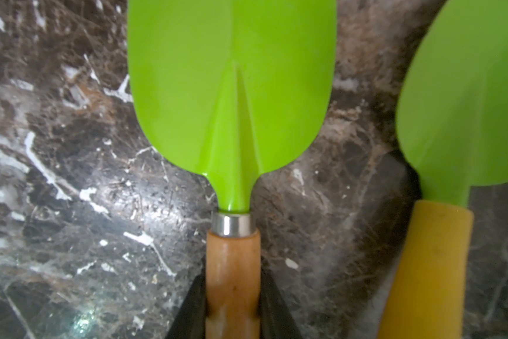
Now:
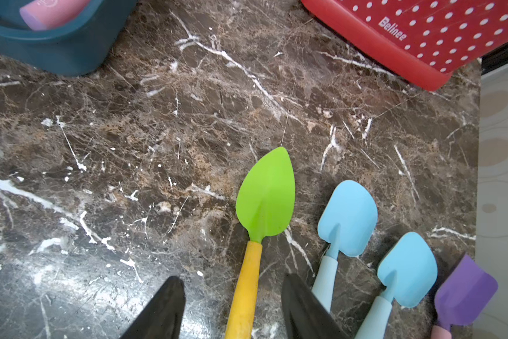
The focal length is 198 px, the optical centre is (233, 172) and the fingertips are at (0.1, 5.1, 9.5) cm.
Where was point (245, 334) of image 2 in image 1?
out of view
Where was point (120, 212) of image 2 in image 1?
[103, 131]
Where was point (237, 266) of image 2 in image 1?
[381, 253]
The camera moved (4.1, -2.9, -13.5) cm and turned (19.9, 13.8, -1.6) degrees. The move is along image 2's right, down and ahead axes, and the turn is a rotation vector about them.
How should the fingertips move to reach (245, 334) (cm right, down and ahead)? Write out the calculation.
In image 1: out of view, so can't triangulate
Depth by eye ≈ 18.3 cm
Right of the camera ≈ 1.1 cm
Down from the camera ≈ 14.0 cm
Offset = (right, down, depth) - fingertips = (1.1, 14.0, 18.3) - (0.1, 5.1, 9.5) = (1.0, 8.9, 8.8) cm
Between the fingers? no
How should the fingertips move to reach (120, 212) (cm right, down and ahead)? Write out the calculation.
In image 1: (103, 131)
Lens distortion: small
With the camera's turn undone = (103, 131) rotated by (-19.9, -13.8, 1.6) degrees = (24, 194)
Parallax in x = 24 - 120 = -96 px
Pixels from centre = 24 - 233 = -209 px
Depth = (focal length · move right - pixels from centre · move ahead) / parallax = (198 · 4.1 - (-209) · (-13.5)) / (-96) = (811.8 - 2821.5) / (-96) = -2009.7 / (-96) = 20.9 cm
Right of the camera ≈ -12.0 cm
Down from the camera ≈ 3.9 cm
Offset = (right, down, depth) - fingertips = (-12.0, 3.9, 20.9) - (0.1, 5.1, 9.5) = (-12.1, -1.2, 11.4) cm
Between the fingers? no
